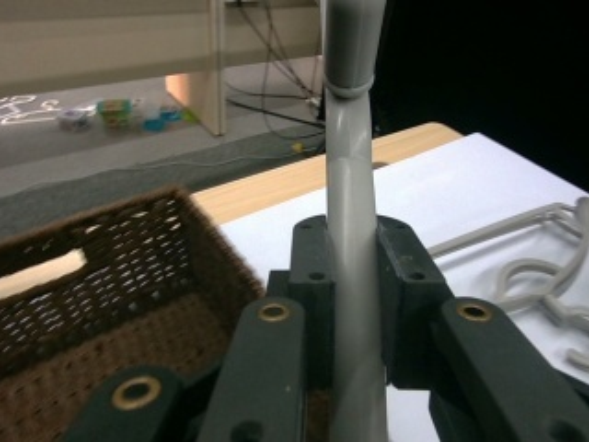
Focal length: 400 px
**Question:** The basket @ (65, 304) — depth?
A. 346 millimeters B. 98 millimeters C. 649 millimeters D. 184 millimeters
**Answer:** A

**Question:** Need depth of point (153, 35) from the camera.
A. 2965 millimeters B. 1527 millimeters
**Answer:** B

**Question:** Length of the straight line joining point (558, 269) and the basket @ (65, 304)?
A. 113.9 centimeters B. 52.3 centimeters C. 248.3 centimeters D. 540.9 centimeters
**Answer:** B

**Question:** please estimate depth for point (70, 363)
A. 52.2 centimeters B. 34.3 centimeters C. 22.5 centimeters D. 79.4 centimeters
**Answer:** B

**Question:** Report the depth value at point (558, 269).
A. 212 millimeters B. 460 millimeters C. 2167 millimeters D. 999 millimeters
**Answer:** B

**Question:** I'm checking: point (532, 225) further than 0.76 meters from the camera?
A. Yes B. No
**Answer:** B

